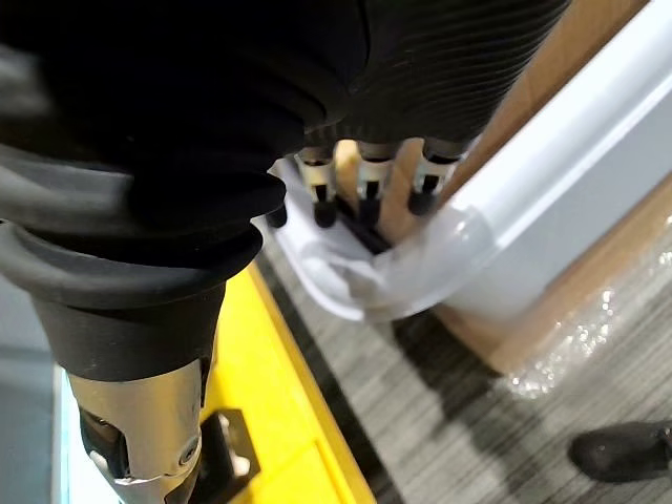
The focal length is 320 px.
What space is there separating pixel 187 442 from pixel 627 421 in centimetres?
55.1

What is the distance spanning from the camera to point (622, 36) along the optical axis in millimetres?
121

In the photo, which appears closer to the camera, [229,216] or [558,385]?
[229,216]

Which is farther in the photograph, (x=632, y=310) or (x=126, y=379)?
(x=632, y=310)

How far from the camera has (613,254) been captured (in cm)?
42.5

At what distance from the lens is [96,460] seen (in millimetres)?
77

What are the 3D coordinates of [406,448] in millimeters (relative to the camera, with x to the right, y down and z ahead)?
(132, 314, 540)

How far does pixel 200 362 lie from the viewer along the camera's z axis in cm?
7.9

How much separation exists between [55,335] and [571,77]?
0.683ft

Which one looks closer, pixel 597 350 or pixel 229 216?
pixel 229 216

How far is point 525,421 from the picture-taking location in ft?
1.537

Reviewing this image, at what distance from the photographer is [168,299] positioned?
2.27 inches

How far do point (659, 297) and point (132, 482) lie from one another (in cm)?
59.5

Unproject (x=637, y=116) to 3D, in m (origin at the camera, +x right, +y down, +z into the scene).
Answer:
(0.139, -0.068, 0.138)

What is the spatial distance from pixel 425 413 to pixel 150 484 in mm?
537

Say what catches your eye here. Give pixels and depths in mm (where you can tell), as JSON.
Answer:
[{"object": "white rounded rail", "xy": [546, 201]}, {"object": "brown cardboard box", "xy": [588, 273], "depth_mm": 430}]

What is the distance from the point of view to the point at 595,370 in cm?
43.3

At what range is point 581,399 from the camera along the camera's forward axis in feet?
1.425
